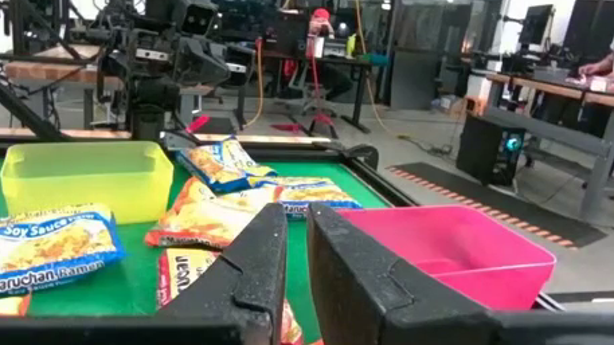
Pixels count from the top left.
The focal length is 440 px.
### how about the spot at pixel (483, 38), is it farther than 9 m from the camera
no

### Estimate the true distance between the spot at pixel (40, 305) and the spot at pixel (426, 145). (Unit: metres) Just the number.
3.70

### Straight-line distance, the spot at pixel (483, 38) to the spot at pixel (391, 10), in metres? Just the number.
1.07

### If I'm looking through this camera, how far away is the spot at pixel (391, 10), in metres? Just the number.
4.44

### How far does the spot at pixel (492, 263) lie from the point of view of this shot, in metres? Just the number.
0.47

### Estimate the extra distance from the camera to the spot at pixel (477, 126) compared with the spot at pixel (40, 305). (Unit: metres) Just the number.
3.13

